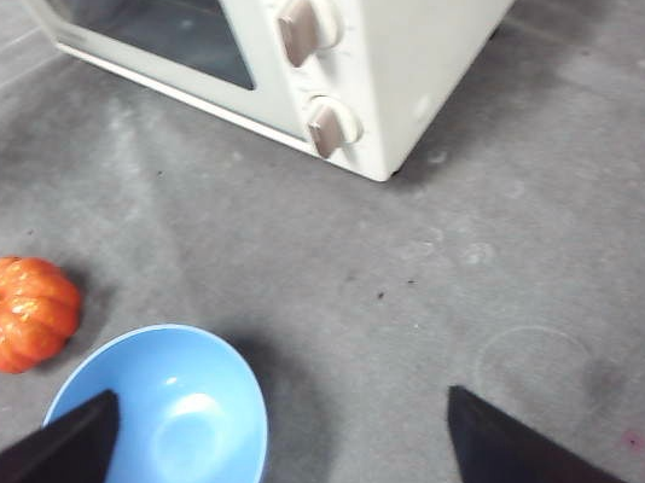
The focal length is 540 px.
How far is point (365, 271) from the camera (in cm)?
36.7
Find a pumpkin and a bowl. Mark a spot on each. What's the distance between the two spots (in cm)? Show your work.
Pumpkin: at (13, 314), depth ≈ 36.6 cm
Bowl: at (178, 441), depth ≈ 34.5 cm
Gap in the image plane ≈ 13.8 cm
Depth gap = 36.6 − 34.5 = 2.1 cm
Distance = √(gap in the image plane² + depth gap²) = √(13.8² + 2.1²) = 14.0 cm
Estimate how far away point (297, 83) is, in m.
0.318
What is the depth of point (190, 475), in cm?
33.4
